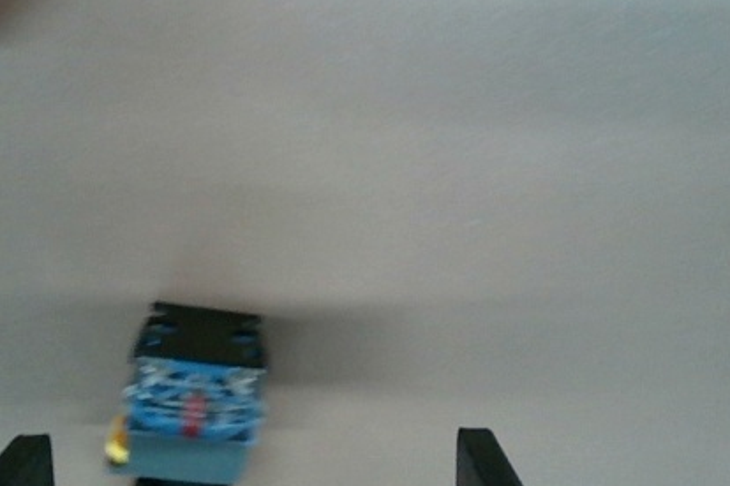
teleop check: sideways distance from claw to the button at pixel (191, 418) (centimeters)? 1.9 cm to the left
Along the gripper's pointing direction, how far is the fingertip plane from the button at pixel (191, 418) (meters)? approx. 0.018 m
